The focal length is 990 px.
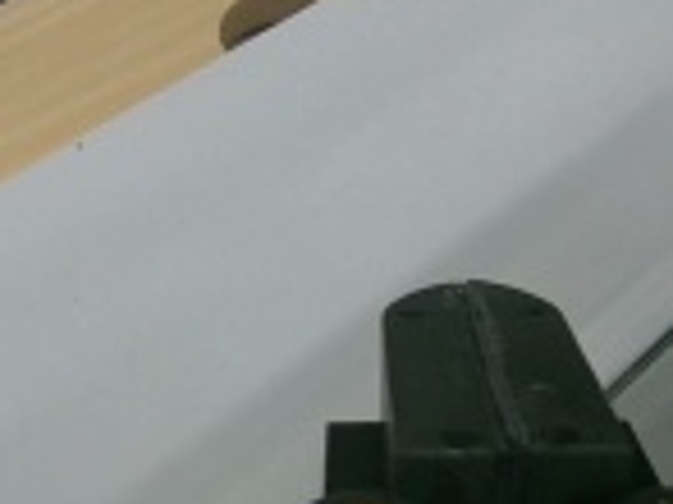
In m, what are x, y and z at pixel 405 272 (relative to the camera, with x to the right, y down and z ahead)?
(0.022, 0.007, 0.306)

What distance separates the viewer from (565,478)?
0.260 ft

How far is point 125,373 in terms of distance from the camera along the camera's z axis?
28.4 centimetres

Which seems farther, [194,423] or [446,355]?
[194,423]

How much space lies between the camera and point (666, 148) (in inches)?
13.33

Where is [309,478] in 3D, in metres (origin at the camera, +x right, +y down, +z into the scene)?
(-0.007, 0.061, 0.265)

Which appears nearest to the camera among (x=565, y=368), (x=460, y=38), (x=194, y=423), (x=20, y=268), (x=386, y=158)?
(x=565, y=368)

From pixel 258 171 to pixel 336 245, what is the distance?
0.128 feet

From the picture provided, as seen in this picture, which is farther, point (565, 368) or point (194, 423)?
point (194, 423)

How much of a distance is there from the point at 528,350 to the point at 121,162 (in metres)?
0.250

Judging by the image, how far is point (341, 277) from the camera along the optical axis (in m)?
0.305

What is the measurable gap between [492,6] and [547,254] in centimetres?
11.6

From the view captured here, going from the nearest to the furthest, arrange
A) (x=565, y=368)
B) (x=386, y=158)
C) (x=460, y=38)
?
1. (x=565, y=368)
2. (x=386, y=158)
3. (x=460, y=38)

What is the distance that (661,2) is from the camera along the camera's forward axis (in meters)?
0.382

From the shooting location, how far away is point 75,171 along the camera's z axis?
0.328 meters

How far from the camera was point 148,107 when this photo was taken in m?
0.345

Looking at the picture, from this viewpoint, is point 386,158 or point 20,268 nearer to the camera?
point 20,268

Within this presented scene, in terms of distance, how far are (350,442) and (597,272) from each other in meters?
0.230

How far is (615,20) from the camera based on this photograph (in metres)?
0.375

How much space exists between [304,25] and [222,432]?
0.167m

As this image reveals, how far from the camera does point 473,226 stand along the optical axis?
1.040ft

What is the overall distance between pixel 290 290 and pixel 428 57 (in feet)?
0.369

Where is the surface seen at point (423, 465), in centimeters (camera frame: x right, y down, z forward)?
(0.7, 1.7, 8.0)
